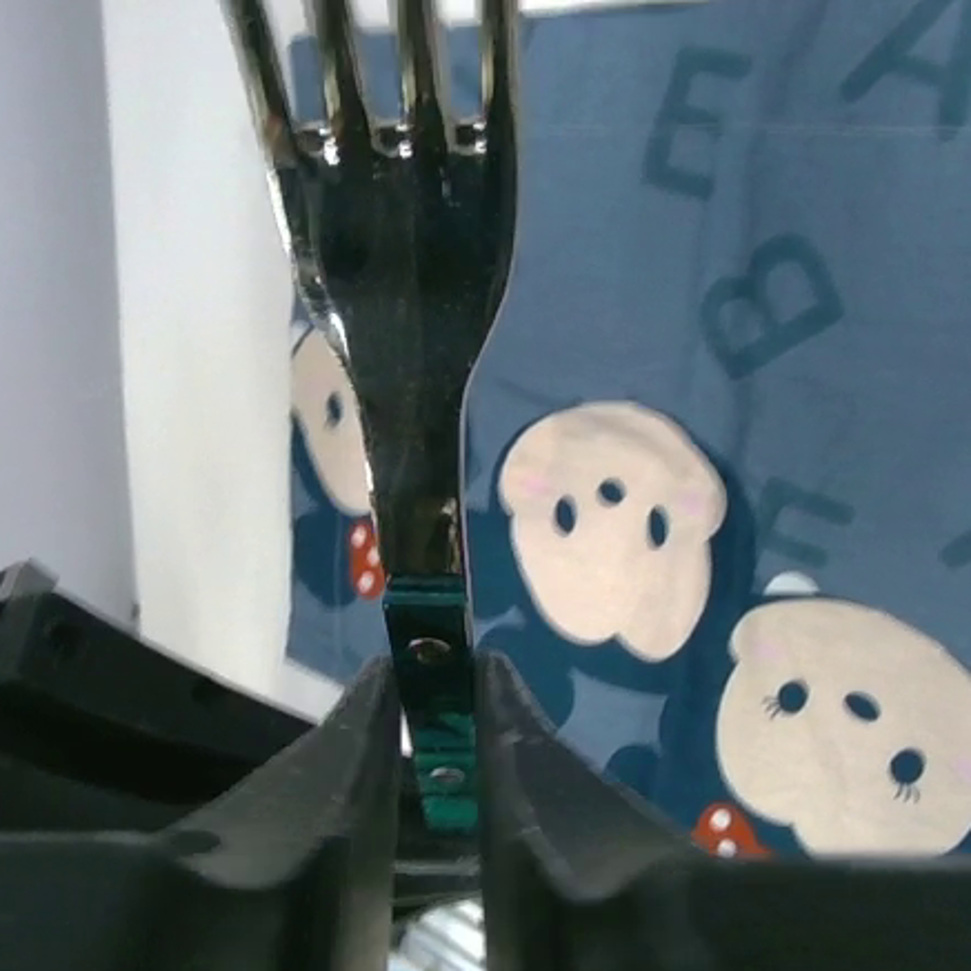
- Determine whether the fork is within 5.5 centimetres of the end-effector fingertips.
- No
